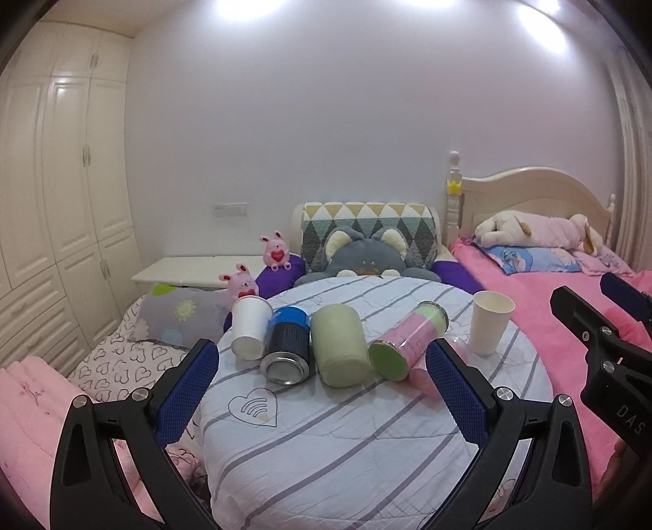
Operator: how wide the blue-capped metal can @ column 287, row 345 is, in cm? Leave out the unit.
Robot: 6.1
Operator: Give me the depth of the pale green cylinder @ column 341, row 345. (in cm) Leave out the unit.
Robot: 29.7
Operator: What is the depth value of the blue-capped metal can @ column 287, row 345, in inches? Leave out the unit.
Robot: 11.9
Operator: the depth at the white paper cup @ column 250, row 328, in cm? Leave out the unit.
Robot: 34.4
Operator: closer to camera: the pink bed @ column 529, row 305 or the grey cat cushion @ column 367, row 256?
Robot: pink bed
